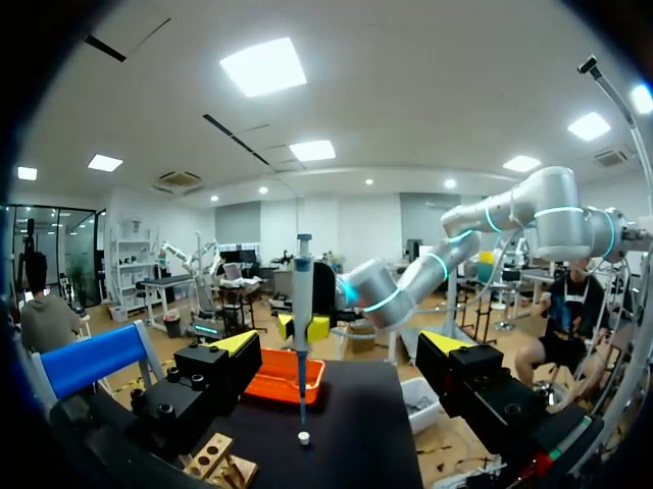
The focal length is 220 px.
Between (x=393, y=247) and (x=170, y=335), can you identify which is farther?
(x=393, y=247)

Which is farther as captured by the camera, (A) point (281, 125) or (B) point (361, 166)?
(B) point (361, 166)

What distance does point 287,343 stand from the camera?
8.081 ft

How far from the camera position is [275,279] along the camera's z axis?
157.33 inches

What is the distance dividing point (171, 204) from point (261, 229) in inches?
100.82

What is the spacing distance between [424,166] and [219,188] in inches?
163.81

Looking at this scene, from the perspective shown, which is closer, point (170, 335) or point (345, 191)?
point (170, 335)

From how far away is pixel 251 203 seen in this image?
5390mm

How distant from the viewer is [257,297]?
15.797ft

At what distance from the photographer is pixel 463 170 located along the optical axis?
3428 mm

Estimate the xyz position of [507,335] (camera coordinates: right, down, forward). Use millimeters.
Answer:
(2209, 1048, 2013)

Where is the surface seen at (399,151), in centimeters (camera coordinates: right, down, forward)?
(97.7, -162.0, 301.4)

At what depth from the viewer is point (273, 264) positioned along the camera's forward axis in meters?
4.859

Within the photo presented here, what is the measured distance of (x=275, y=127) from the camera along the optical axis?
224.1 cm

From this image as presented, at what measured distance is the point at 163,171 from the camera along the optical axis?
267.1 cm

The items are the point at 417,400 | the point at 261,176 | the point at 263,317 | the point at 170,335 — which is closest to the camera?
the point at 417,400

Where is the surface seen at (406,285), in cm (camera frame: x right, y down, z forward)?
(16.9, 7.5, 50.5)

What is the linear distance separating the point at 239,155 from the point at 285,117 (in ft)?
4.029

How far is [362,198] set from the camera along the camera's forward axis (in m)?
5.219

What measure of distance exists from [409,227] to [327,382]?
5.084 m

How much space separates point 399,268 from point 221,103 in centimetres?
450.4

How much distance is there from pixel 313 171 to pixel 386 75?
8.241ft

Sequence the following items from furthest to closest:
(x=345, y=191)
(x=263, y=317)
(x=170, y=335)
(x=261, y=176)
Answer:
(x=345, y=191)
(x=261, y=176)
(x=263, y=317)
(x=170, y=335)
